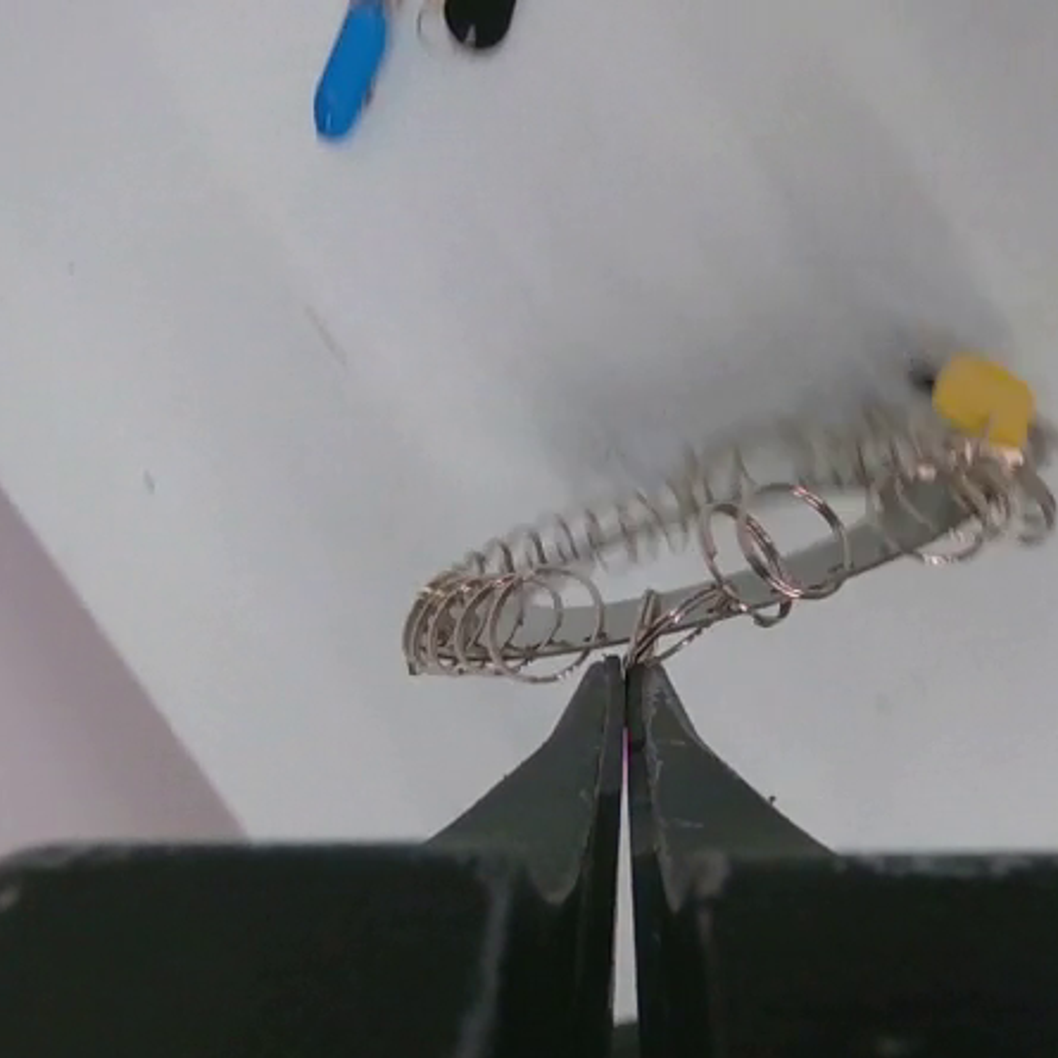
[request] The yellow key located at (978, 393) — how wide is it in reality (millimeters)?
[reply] Approximately 19 millimeters.
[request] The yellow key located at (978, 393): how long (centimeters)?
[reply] Approximately 2.8 centimeters.
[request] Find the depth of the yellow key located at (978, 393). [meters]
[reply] Approximately 0.255 meters.
